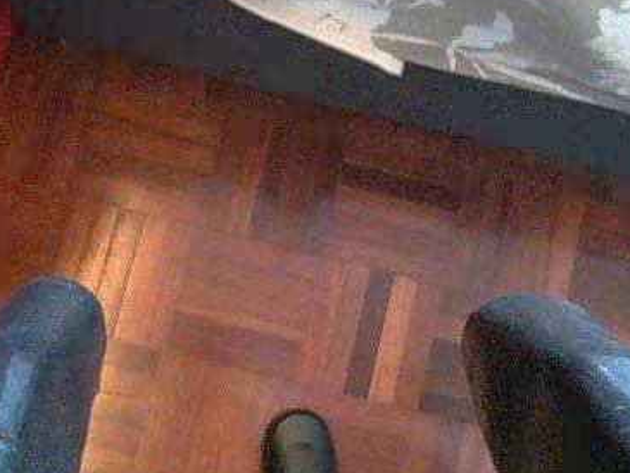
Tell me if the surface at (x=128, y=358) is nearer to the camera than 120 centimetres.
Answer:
yep
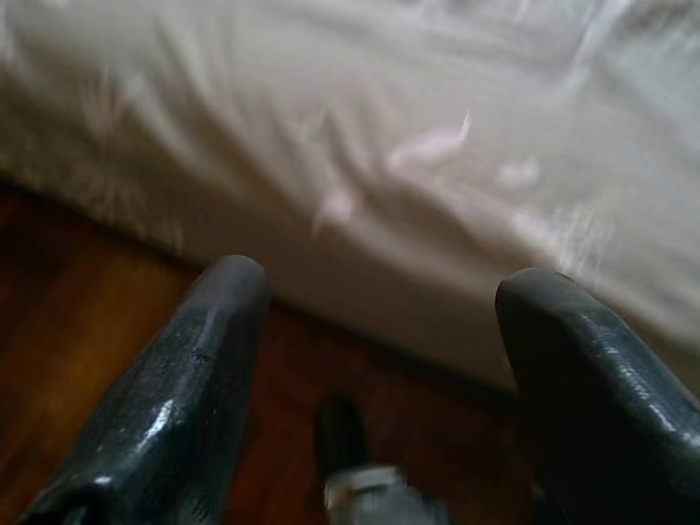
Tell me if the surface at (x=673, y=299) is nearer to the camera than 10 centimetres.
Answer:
nope
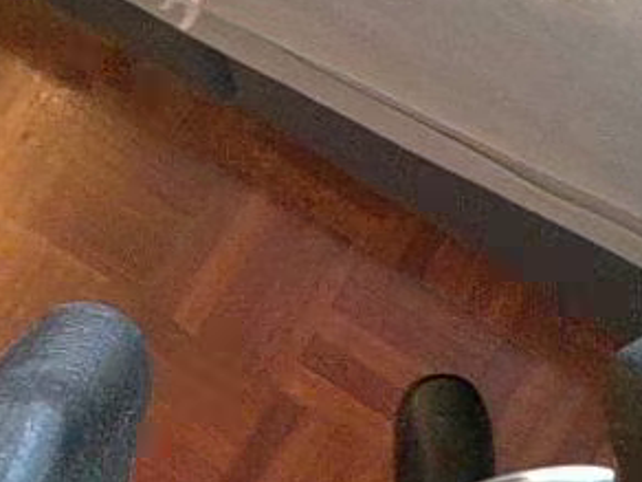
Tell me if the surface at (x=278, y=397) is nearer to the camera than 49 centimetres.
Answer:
nope
